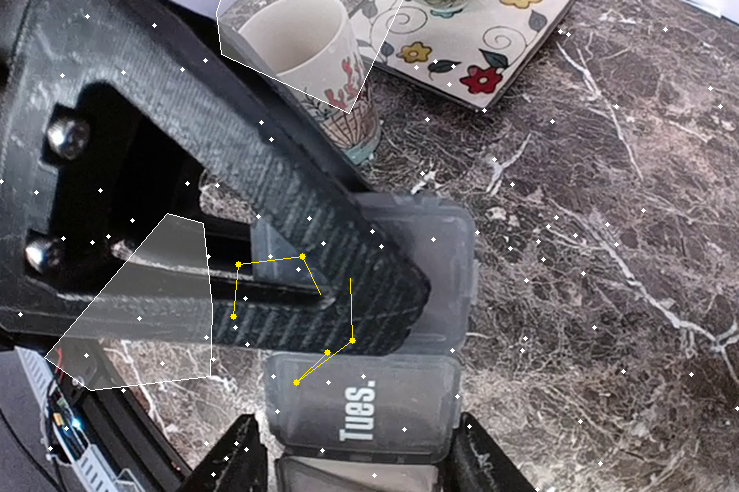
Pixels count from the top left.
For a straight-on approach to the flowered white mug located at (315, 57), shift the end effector 2.6 centimetres to the left and 6.9 centimetres up.
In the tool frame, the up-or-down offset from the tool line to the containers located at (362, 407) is 1.9 centimetres up.
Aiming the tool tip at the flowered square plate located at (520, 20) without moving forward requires 17.3 centimetres to the right and 10.7 centimetres up.
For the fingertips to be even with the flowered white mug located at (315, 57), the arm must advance 21.9 centimetres.
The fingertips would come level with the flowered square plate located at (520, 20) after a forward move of 38.0 centimetres.
